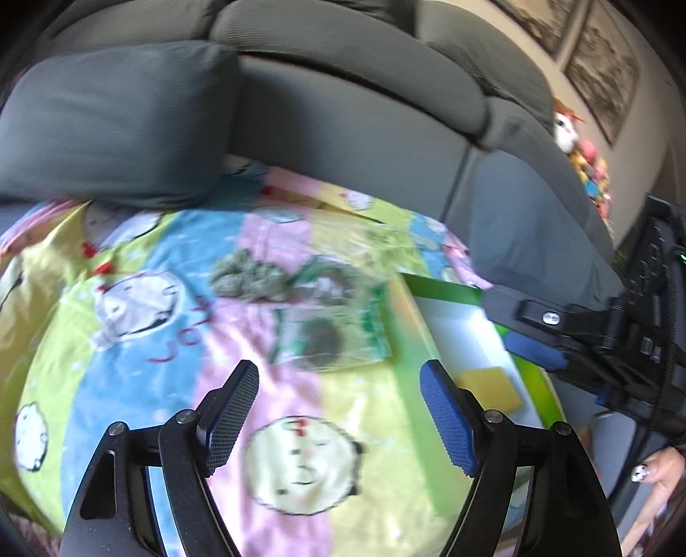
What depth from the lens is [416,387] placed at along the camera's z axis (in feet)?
0.798

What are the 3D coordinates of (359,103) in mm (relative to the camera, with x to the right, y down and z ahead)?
(43, -441, 502)

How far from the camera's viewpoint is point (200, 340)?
0.781 feet

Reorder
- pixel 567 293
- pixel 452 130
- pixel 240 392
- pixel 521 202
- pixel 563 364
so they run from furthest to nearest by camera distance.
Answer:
pixel 567 293 > pixel 452 130 > pixel 521 202 > pixel 563 364 > pixel 240 392

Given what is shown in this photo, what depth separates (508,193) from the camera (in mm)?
518

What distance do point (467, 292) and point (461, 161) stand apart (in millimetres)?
467

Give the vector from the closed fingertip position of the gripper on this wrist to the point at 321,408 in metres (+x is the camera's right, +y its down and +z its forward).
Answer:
(-0.018, 0.074, 0.101)

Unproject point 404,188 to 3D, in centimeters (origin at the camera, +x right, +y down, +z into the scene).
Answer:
(16.3, -26.7, 62.6)

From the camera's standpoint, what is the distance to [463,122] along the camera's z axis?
1.738 ft

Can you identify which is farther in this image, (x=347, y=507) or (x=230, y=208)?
(x=230, y=208)

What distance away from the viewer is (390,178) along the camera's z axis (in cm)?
60.7

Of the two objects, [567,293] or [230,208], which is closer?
[230,208]

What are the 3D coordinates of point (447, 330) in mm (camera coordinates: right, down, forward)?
(164, 57, 380)

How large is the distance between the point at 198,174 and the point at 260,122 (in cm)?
22.0

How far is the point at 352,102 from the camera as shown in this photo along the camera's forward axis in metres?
0.497

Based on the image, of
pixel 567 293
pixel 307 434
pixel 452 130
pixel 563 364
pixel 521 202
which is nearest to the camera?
pixel 563 364

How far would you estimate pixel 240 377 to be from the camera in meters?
0.095

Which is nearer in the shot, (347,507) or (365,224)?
(347,507)

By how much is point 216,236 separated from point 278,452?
0.319 m

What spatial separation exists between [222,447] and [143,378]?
0.183 meters

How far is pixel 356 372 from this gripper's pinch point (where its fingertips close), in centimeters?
15.6

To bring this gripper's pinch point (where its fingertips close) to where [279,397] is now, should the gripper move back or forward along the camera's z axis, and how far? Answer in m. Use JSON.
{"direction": "forward", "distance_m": 0.095}

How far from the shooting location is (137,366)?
18.9cm

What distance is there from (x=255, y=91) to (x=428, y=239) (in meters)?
0.566

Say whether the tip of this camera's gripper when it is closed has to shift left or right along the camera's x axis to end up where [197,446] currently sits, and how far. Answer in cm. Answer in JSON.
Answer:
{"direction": "left", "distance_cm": 4.2}

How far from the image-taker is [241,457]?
17.2 cm

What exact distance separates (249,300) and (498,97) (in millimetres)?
859
